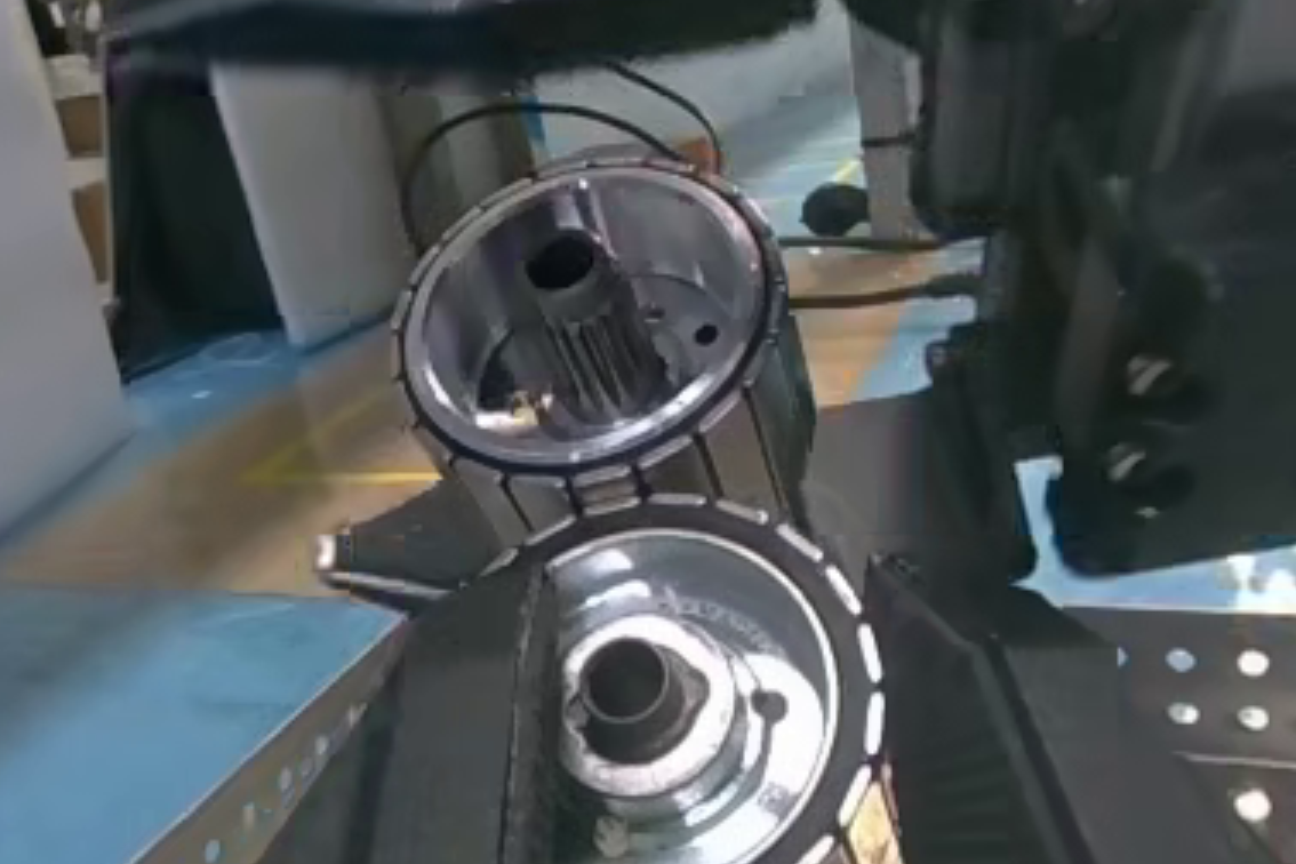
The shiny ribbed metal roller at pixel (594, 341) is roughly 3.3cm across.
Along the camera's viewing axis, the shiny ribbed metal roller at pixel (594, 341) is 10.8cm out.
